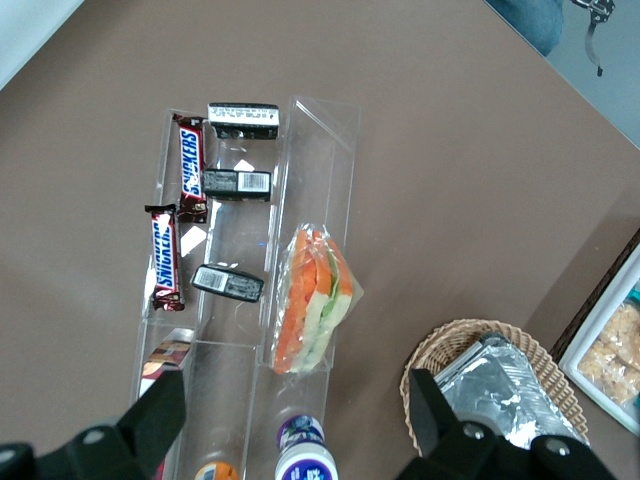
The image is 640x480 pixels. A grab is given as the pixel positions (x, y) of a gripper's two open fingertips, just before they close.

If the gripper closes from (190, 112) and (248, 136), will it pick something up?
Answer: No

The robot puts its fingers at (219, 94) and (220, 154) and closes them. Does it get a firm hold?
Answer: Yes

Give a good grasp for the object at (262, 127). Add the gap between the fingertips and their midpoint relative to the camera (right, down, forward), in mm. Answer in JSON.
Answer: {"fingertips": [[233, 98], [267, 151]], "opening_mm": 72, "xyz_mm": [-84, -132, 438]}

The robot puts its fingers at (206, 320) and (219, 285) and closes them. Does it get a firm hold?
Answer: No

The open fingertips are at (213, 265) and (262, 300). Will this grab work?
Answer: No

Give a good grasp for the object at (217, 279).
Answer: [[225, 302], [236, 259]]

